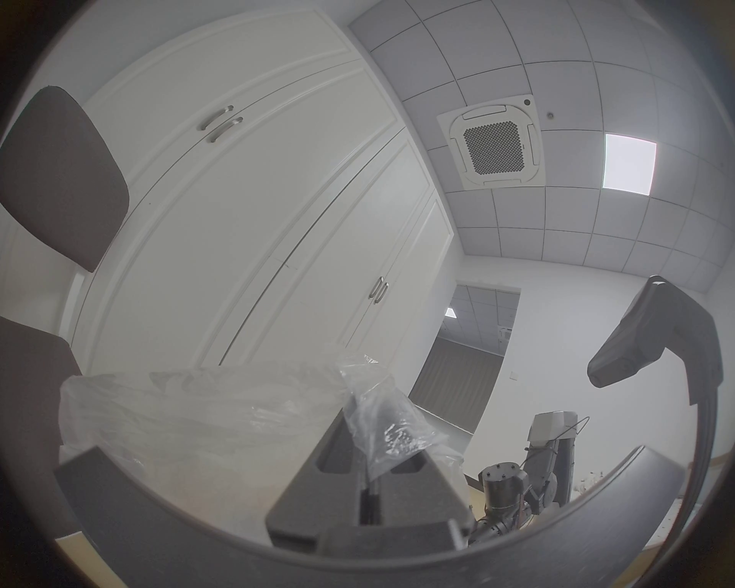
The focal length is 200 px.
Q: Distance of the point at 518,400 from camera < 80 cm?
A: No.
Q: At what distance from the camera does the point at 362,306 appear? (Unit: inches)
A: About 31.7 in.
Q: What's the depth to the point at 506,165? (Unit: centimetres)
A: About 143.6 cm.
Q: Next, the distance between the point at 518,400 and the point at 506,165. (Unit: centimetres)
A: About 237.8 cm.
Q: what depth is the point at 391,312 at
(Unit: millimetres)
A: About 944 mm.
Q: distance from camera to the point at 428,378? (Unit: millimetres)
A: About 5868 mm.
